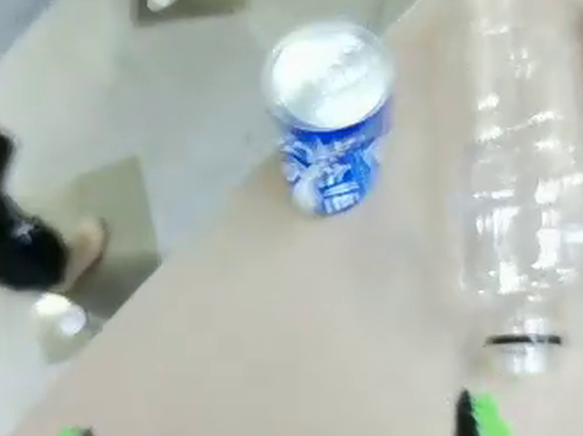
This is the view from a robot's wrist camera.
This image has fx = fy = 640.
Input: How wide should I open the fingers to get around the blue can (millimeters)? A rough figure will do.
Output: 48 mm
